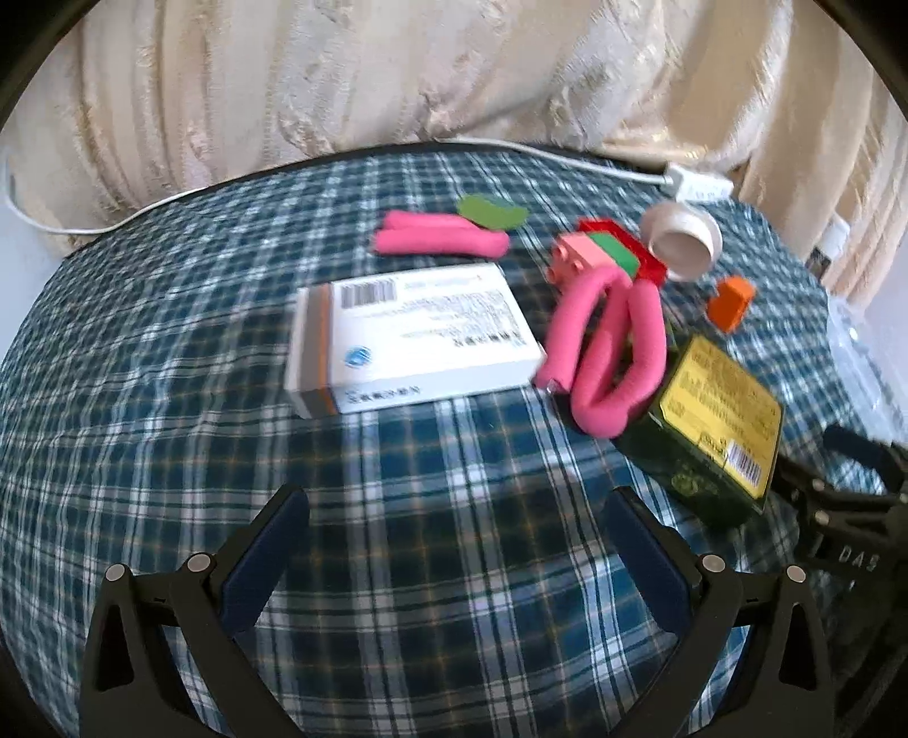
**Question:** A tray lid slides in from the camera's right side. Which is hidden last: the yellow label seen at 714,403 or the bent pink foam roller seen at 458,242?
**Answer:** The bent pink foam roller.

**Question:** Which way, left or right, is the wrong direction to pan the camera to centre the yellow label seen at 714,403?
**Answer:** Left.

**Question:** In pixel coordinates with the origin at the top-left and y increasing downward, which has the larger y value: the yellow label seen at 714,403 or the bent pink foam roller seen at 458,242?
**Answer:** The yellow label.

